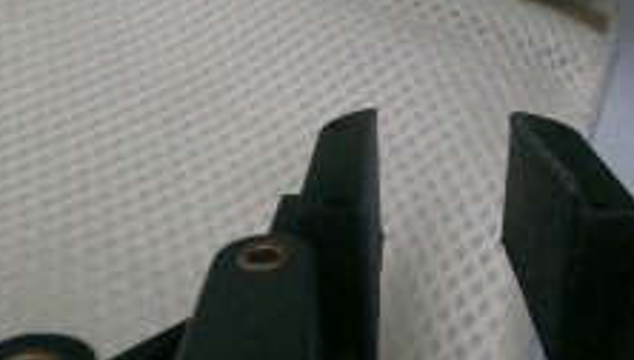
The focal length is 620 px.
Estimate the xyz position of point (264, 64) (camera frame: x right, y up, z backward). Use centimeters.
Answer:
(-1.3, 2.9, -16.1)

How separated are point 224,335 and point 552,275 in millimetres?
46

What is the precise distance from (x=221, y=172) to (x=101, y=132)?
1.18 inches

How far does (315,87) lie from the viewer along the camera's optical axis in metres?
0.156

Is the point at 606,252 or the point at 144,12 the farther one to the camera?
the point at 144,12

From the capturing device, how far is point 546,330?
83 millimetres

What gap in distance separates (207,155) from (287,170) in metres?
0.019

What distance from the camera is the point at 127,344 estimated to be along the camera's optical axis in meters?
0.118

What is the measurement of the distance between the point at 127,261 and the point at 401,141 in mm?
66

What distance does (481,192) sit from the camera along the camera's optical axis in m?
0.139

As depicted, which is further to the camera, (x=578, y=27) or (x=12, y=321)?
(x=578, y=27)

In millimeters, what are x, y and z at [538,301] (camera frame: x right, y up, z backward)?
(32, -18, -87)

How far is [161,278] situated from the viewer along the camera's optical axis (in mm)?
130

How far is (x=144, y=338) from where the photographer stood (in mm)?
121

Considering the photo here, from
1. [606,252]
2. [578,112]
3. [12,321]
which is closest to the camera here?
[606,252]

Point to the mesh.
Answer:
(87, 124)

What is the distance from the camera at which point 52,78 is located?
0.523ft

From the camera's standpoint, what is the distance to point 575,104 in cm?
15.4
